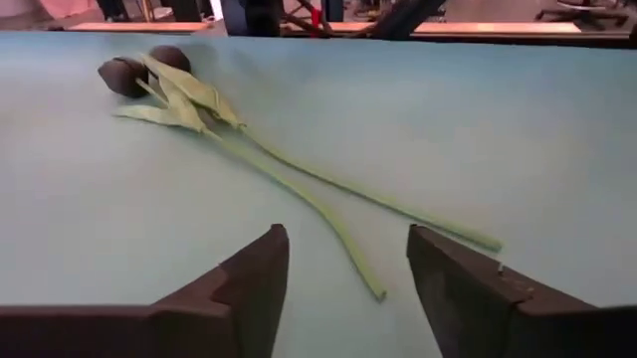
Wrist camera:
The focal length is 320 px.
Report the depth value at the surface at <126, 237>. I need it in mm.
169

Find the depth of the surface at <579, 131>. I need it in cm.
21.1

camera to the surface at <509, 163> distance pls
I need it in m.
0.192

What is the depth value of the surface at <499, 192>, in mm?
174

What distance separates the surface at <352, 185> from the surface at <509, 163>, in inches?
3.8

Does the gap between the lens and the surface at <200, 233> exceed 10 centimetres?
Yes.

